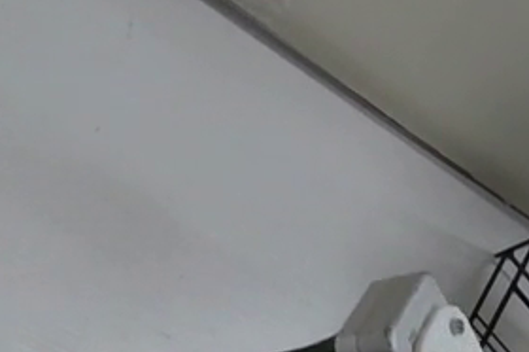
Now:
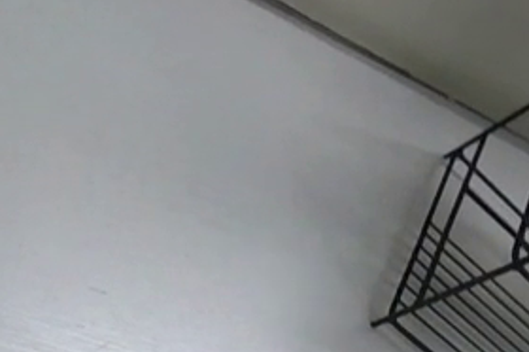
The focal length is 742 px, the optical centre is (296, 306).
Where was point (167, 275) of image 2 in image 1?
[228, 329]
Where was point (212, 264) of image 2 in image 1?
[270, 325]
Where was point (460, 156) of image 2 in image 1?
[510, 256]
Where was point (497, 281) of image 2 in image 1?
out of view
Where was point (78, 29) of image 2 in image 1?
[179, 98]
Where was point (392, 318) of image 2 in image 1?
out of view
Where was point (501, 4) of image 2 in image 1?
out of view
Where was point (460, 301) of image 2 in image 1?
out of view
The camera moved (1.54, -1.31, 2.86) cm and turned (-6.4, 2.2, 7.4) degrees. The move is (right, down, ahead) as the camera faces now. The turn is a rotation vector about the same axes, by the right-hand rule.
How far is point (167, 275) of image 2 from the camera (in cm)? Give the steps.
Match in image 1: (228, 329)
Lens distortion: small
With the camera's turn undone = (228, 329) rotated by (6.4, -2.2, -7.4) degrees = (197, 257)
Parallax in x = 197 − 167 = 30 px
Pixels from centre = 197 − 296 = -99 px
Depth = (focal length × move right − pixels from centre × move ahead) / parallax = (742 × 1.54 − (-99) × 2.86) / 30 = (1142.68 − (-283.14)) / 30 = 1425.82 / 30 = 47.5 cm
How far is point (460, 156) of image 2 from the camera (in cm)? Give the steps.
Match in image 1: (510, 256)
Lens distortion: small
With the camera's turn undone = (510, 256) rotated by (6.4, -2.2, -7.4) degrees = (469, 147)
Parallax in x = 469 − 460 = 9 px, too small to triangulate
Estimated depth ≈ 63.6 cm
